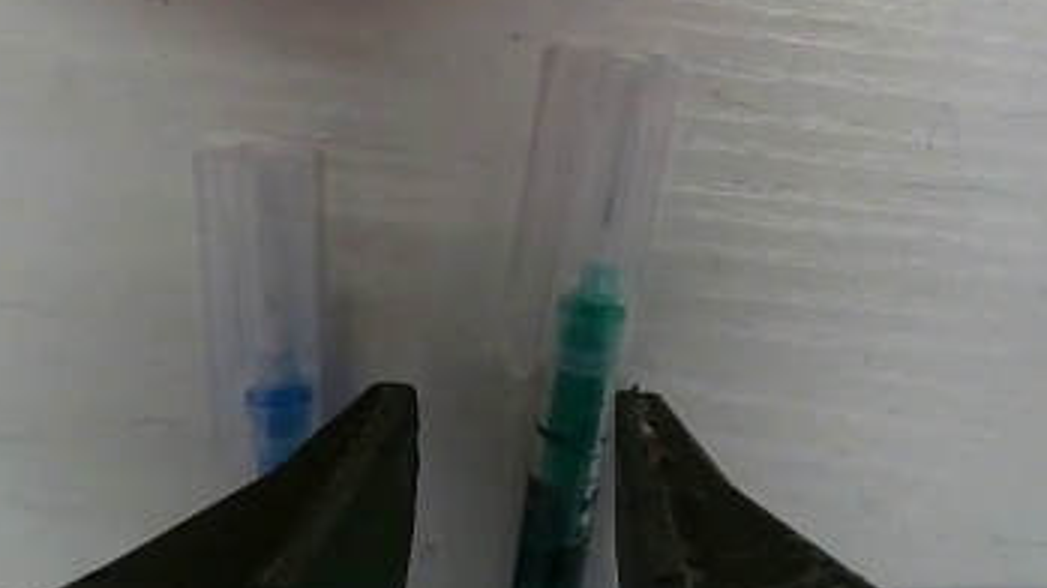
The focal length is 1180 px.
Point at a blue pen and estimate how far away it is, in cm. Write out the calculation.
Position in the image: (262, 316)
Edges: (204, 306), (318, 304)
Size in pixels = √((318 - 204)² + (306 - 304)²) = 114 px
True size ≈ 1.5 cm
Distance from the camera = focal length × true size / size in pixels = 1180 × 1.5 / 114 = 15.5 cm
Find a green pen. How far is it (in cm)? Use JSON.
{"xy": [553, 571], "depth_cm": 15.9}
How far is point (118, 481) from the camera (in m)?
0.163
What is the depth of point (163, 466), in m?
0.163
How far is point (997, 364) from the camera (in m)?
0.157
